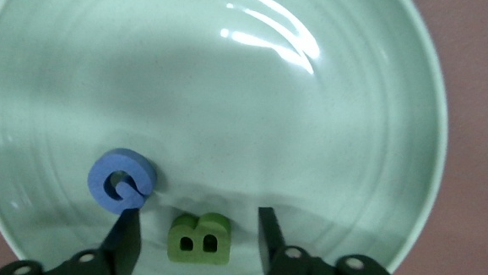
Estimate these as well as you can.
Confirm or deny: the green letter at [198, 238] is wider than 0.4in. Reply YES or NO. YES
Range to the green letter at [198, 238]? approximately 15.3cm
